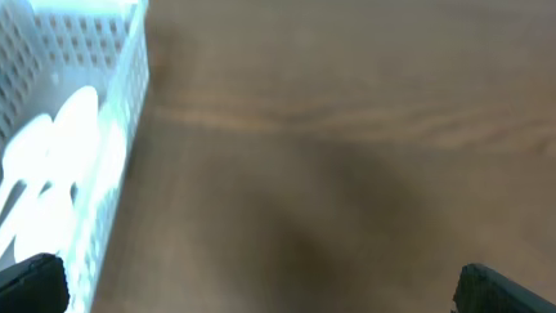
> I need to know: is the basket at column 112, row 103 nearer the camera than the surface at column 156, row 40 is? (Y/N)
Y
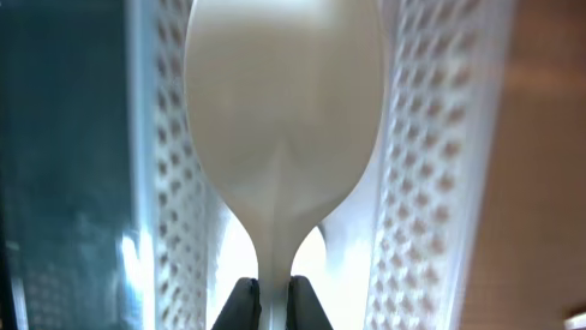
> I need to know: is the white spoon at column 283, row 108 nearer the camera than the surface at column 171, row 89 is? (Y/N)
Y
